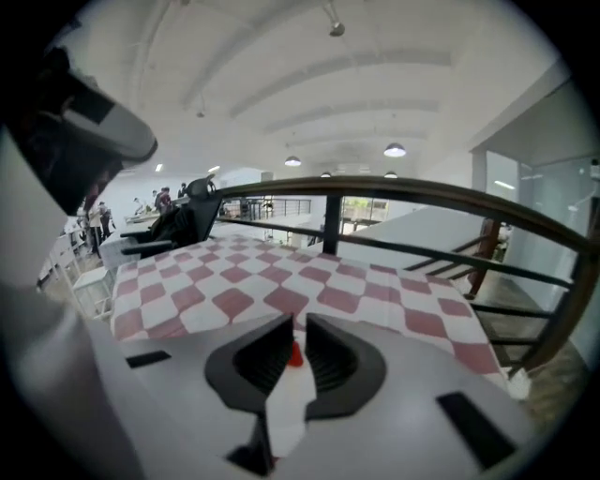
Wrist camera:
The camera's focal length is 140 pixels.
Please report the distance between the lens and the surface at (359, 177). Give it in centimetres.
I'd say 45.3cm.
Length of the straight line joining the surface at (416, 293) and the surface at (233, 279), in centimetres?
Roughly 44.3cm.
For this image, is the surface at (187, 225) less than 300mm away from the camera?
no
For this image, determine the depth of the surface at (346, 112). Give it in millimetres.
It's 2931mm away.
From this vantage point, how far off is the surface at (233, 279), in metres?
The depth is 0.327m.
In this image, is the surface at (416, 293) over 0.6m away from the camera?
no
